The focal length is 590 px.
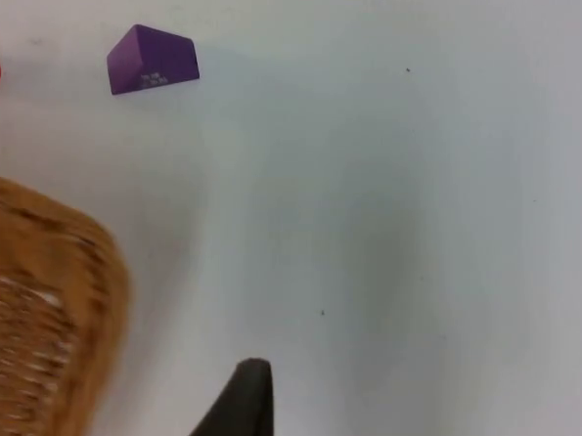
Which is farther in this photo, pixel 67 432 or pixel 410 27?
pixel 410 27

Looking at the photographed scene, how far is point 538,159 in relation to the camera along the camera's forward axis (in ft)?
1.23

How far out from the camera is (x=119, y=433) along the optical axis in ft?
1.13

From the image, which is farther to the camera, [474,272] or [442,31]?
[442,31]

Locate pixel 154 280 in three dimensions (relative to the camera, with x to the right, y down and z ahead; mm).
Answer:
(-84, 38, 366)

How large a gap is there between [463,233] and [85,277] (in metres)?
0.23

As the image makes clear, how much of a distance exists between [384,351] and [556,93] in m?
0.20

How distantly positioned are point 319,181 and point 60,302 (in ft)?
0.57

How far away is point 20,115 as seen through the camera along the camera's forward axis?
0.40 m

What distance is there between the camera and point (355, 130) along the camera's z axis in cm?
38.6

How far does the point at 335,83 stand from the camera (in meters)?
0.40

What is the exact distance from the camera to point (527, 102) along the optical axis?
1.264ft

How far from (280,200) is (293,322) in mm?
77

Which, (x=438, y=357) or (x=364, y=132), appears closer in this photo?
(x=438, y=357)

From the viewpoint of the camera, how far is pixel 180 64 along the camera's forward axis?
1.280 ft

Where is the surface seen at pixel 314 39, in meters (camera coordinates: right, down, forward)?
(0.016, -0.119, 0.405)

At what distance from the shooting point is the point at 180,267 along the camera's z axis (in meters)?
0.37
